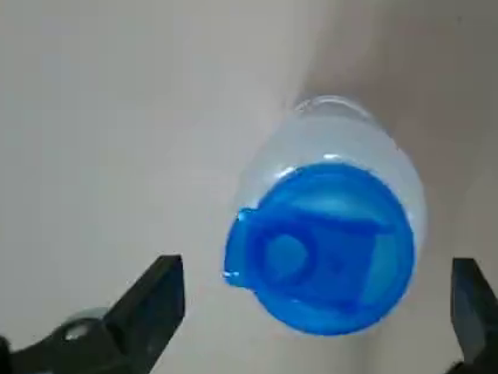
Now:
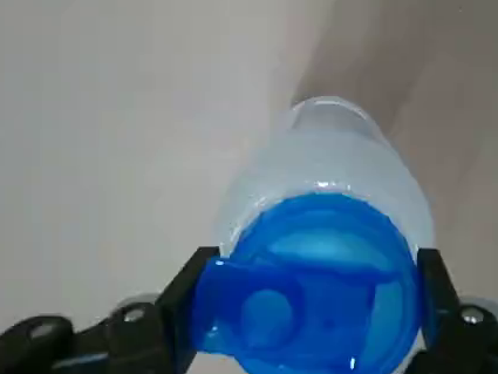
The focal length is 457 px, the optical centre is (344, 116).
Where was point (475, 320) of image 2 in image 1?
on the gripper
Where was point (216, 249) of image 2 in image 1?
on the gripper
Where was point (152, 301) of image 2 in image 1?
on the gripper
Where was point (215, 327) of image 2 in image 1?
on the gripper
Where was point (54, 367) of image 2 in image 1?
on the gripper
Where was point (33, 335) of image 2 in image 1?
on the gripper
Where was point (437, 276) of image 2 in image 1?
on the gripper
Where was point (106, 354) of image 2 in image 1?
on the gripper
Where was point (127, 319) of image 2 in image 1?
on the gripper
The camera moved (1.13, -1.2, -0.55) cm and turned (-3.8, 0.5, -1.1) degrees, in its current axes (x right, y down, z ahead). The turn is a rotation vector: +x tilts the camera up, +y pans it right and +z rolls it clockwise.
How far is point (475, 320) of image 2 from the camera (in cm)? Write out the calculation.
Match in image 1: it moves with the camera, so can't triangulate
Estimated depth ≈ 9.9 cm
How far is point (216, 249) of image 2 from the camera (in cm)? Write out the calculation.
Match in image 1: it moves with the camera, so can't triangulate
Estimated depth ≈ 14.2 cm
